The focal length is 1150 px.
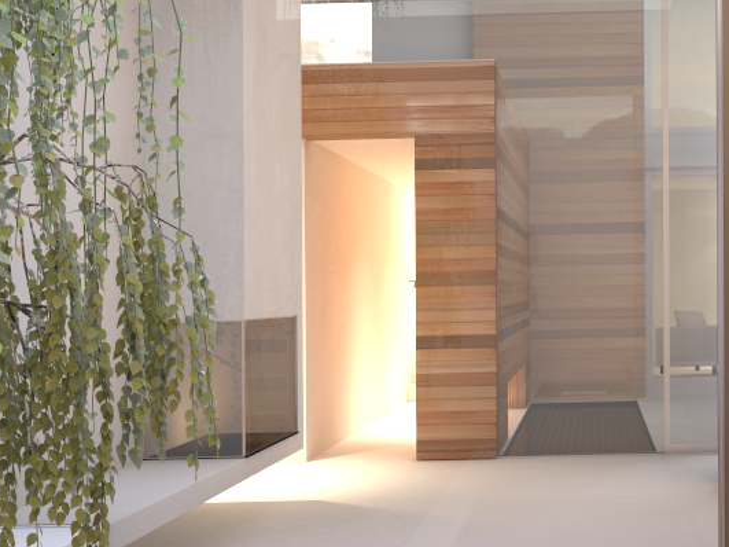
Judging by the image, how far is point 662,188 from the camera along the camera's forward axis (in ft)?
12.4

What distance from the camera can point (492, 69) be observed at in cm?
390

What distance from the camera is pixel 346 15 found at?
3996 mm

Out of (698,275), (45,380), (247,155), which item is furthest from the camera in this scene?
(247,155)

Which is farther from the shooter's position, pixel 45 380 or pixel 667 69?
pixel 667 69

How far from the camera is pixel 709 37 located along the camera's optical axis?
12.3 ft

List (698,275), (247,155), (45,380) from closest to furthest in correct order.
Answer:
(45,380), (698,275), (247,155)

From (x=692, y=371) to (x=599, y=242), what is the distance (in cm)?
54

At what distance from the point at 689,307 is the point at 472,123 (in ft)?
3.18

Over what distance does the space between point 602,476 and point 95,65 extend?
223cm

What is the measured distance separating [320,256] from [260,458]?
710 millimetres

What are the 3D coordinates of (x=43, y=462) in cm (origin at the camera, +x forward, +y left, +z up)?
(197, 50, -30)

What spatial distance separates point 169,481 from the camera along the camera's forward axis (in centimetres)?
409

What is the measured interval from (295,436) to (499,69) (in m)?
1.41

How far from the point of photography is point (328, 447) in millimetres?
3983

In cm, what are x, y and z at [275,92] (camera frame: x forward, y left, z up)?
(404, 30, 61)

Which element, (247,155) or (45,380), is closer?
(45,380)

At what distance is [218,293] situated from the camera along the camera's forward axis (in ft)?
13.3

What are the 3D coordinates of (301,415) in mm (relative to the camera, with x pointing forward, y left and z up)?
(4005, 194, -482)

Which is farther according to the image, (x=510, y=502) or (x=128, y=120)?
(x=128, y=120)

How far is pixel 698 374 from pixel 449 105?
125 centimetres

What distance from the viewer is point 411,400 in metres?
3.93

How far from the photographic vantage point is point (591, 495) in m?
3.81
